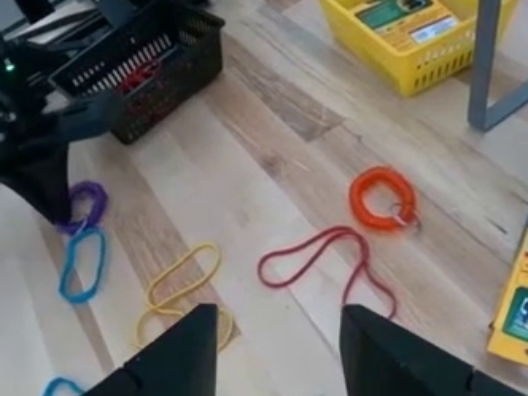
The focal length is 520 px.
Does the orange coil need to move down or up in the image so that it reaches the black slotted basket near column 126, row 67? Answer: up
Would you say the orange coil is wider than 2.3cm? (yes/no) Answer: yes
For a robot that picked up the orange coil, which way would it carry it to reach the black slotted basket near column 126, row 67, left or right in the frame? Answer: left
